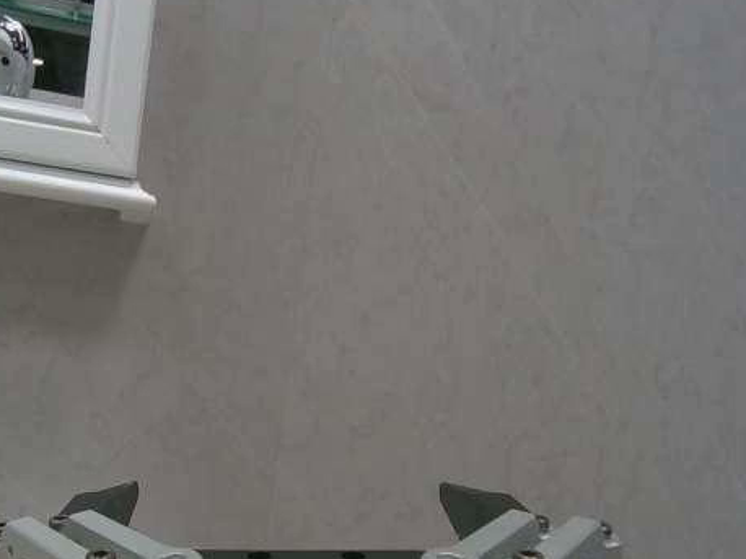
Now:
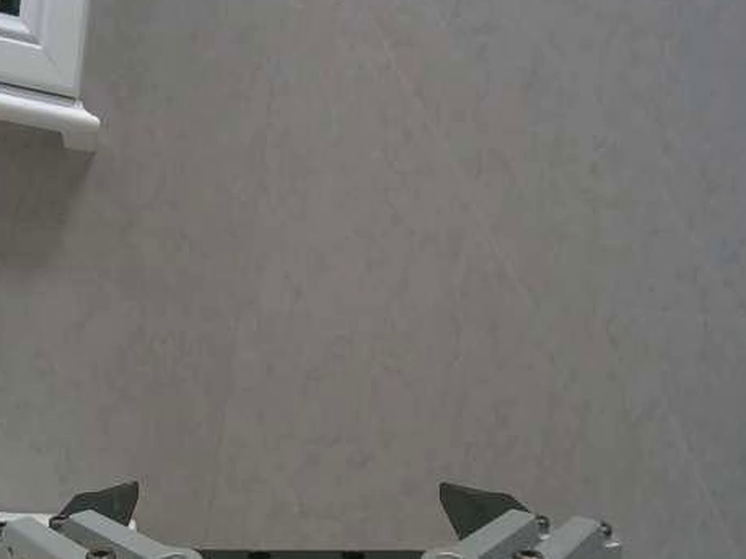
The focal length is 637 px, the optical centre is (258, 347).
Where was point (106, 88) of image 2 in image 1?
[161, 167]
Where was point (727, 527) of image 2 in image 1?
out of view
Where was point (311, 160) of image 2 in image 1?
[353, 223]
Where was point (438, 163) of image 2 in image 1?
[478, 221]
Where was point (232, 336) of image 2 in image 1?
[280, 394]
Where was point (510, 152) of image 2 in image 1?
[548, 207]
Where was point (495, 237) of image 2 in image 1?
[537, 290]
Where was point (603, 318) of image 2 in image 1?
[651, 367]
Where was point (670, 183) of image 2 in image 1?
[713, 231]
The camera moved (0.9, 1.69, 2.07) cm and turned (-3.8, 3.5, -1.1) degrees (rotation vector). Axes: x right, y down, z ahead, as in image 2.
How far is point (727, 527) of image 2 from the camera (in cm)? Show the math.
In image 1: out of view, so can't triangulate
Depth by eye: about 87.3 cm
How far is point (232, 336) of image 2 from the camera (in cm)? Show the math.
In image 1: (280, 394)
Lens distortion: small
Corrected for the turn = (280, 394) rotated by (3.8, -3.5, 1.1) degrees = (241, 352)
Shift in y = 352 - 336 = 16 px
Pixels from centre = 352 - 347 = 5 px
Depth = (focal length * move down - pixels from centre * move ahead) / shift = (637 * 1.69 - 5 * 2.07) / 16 = (1076.53 - 10.35) / 16 = 1066.18 / 16 = 66.6 cm
